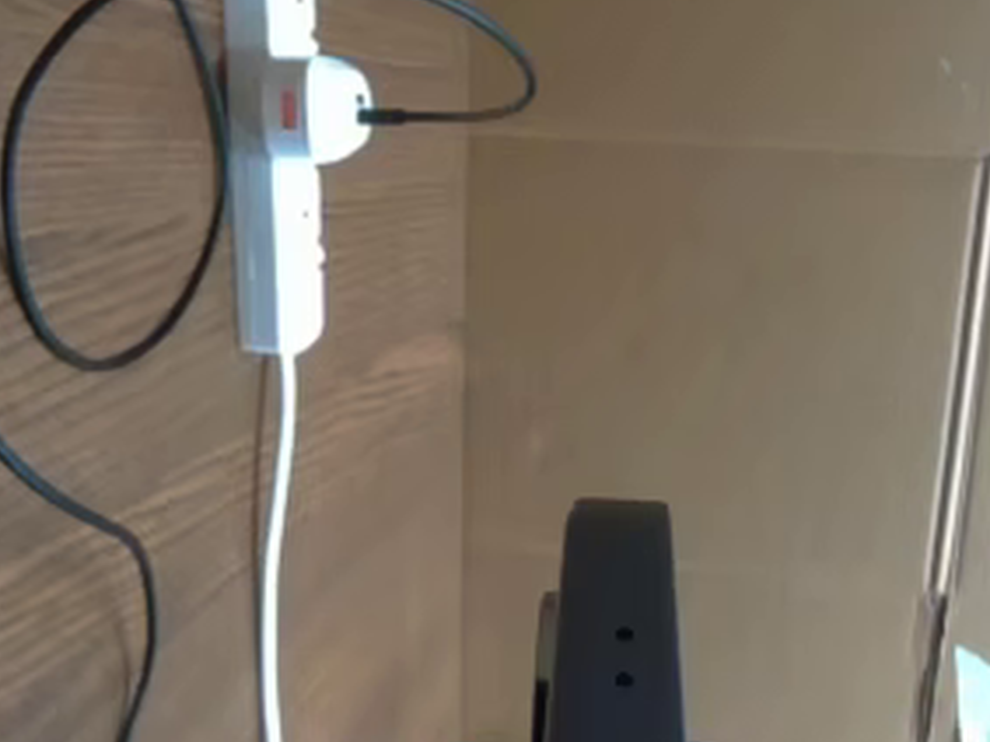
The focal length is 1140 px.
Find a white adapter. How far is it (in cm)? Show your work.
Pixel: (299, 92)
Edges: (231, 160), (346, 156)
Size in the image = √((346 - 231)² + (160 - 156)²) = 115 px
True size ≈ 5.8 cm
Distance = focal length × true size / size in the image = 1140 × 5.8 / 115 = 57.5 cm
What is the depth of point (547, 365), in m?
1.020
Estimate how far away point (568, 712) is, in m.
0.084
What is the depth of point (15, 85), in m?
0.408
